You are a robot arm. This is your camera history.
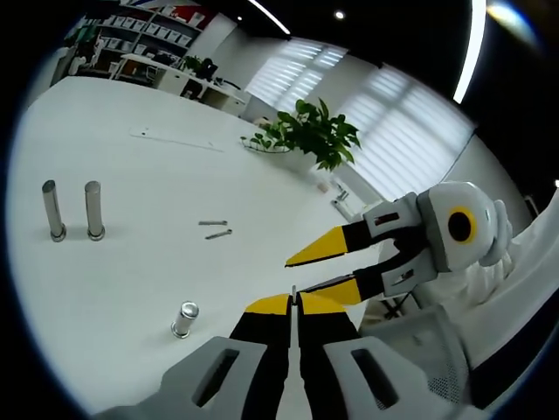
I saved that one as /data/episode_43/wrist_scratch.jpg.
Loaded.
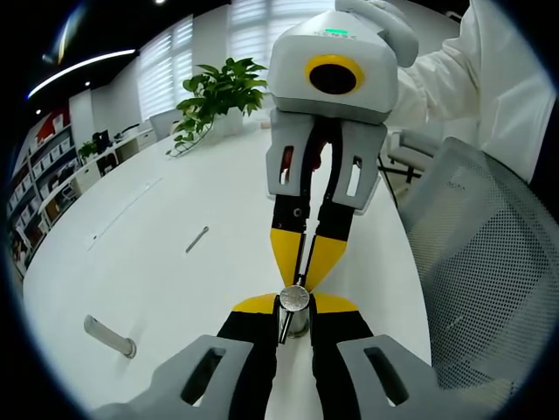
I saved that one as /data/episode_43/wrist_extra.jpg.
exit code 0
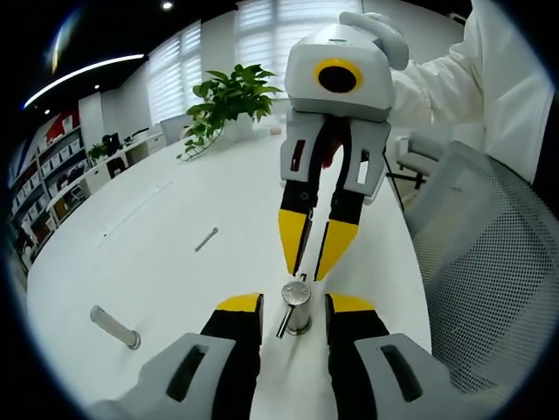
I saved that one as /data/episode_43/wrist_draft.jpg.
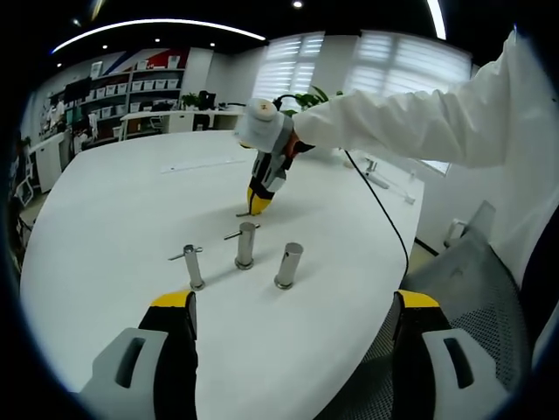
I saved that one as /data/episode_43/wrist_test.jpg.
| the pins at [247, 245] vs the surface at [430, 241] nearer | pins at [247, 245] |
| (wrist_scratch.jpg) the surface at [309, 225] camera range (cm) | 50.0 |
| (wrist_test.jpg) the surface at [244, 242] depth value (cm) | 21.7 |
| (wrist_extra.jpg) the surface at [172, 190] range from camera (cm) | 35.8 |
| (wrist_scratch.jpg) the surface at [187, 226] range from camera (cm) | 23.3 |
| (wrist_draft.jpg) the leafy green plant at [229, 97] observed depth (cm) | 59.6 |
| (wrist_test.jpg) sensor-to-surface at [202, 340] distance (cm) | 14.0 |
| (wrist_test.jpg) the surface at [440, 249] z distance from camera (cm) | 176.4 |
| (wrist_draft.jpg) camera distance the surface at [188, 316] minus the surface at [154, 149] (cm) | -208.0 |
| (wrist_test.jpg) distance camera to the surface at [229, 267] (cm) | 23.3 |
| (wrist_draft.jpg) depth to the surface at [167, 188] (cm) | 41.3 |
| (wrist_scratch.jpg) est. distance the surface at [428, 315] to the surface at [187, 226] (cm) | 41.3 |
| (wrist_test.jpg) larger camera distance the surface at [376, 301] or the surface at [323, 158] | surface at [323, 158] |
